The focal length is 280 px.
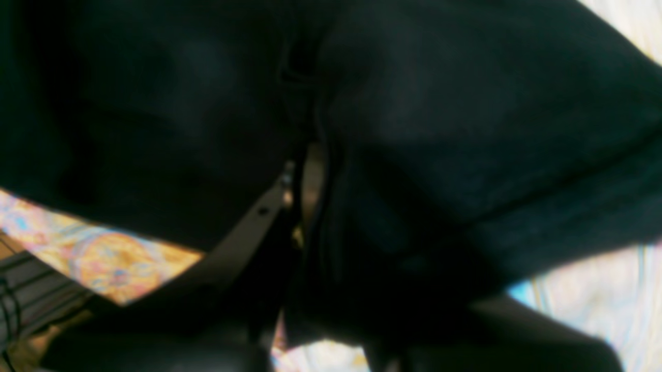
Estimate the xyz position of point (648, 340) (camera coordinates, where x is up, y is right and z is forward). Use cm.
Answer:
(-11.2, 23.1, 20.0)

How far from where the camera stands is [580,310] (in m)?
0.201

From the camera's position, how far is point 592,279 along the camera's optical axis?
197 mm

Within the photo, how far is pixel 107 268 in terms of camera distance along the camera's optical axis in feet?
0.751

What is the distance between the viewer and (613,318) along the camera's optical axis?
7.87 inches

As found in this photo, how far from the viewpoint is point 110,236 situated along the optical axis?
222 millimetres

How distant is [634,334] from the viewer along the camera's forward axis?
0.201 meters

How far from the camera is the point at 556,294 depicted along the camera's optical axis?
20.1 centimetres

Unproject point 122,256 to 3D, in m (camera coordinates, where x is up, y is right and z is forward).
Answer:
(-0.056, -0.167, 0.225)

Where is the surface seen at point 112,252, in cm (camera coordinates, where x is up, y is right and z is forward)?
(-5.3, -17.5, 22.6)

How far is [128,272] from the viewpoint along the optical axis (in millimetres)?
228

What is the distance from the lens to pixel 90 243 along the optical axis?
0.226 m

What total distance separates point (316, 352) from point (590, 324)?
0.671 ft
